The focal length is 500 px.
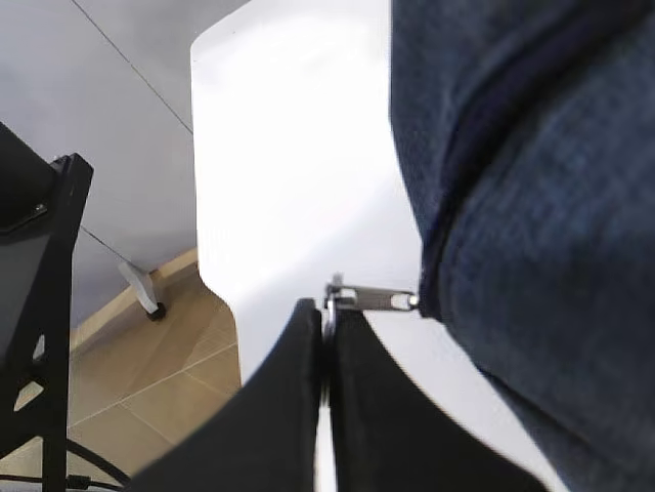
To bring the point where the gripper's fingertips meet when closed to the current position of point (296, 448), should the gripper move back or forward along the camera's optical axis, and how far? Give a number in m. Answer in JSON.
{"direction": "back", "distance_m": 0.058}

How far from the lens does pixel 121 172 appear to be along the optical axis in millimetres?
1219

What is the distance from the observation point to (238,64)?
542mm

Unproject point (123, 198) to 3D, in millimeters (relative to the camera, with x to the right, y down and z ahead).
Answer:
(-522, -73, 1276)

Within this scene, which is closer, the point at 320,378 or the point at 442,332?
the point at 320,378

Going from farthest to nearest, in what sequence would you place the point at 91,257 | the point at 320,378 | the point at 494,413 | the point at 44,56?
the point at 91,257
the point at 44,56
the point at 494,413
the point at 320,378

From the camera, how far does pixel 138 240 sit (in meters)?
1.389

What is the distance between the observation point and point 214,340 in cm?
130.0

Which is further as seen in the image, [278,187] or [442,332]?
[278,187]

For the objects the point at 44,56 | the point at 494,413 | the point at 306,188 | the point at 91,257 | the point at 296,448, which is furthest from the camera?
the point at 91,257

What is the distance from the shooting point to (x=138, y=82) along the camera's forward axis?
42.20 inches

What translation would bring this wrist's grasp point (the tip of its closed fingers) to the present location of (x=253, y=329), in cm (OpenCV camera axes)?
(-4.5, 3.6, 17.9)

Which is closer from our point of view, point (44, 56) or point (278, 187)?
point (278, 187)

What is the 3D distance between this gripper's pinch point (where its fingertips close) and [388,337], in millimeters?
139

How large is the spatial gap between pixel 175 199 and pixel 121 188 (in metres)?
0.133

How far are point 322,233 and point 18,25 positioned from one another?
92.1 cm

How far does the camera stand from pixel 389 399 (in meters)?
0.077

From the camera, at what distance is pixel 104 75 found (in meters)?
1.043

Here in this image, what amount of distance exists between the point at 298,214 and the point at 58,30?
869 mm

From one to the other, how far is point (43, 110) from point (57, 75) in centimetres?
9.0

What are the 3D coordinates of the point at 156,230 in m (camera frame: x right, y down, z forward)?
(-0.475, 0.008, 1.378)

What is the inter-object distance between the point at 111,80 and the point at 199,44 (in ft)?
1.798

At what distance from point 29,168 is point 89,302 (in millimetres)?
1200

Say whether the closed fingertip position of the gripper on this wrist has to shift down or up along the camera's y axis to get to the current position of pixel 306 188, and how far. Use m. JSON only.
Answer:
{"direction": "up", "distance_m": 0.054}

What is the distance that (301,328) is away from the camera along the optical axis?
0.100 meters

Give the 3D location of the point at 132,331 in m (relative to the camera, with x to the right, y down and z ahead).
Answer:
(-0.581, 0.307, 1.488)

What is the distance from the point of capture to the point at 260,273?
0.328 metres
